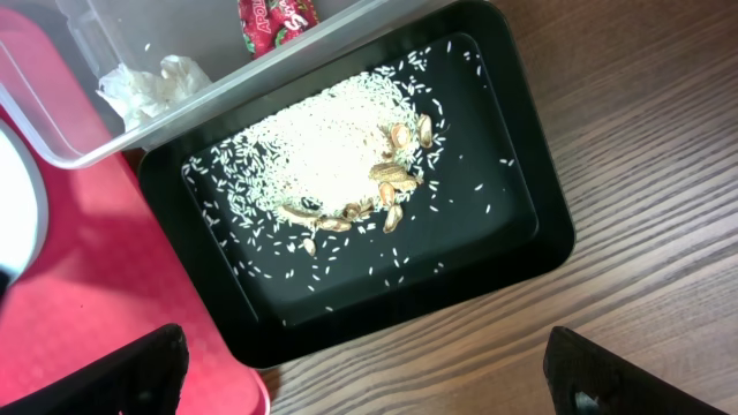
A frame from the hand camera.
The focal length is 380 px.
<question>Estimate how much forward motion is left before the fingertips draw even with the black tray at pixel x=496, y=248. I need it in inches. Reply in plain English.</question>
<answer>The gripper's remaining advance to be level with the black tray at pixel x=496, y=248 is 7.2 in.</answer>
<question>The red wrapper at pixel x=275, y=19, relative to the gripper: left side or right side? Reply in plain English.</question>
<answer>To bring the tool in line with the red wrapper at pixel x=275, y=19, nudge it left.</answer>
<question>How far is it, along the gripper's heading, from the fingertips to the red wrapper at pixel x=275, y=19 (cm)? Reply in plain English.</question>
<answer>In the gripper's forward direction, the gap from the tips to the red wrapper at pixel x=275, y=19 measures 21.7 cm.</answer>
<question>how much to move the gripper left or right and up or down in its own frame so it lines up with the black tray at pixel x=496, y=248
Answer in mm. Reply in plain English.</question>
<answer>The sideways and vertical offset from the gripper's axis to the black tray at pixel x=496, y=248 is 102 mm right and 81 mm down.</answer>
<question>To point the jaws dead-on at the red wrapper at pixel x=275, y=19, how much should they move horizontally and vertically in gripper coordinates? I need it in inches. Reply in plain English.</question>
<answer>The sideways and vertical offset from the gripper's axis to the red wrapper at pixel x=275, y=19 is 2.5 in left and 3.2 in up.</answer>
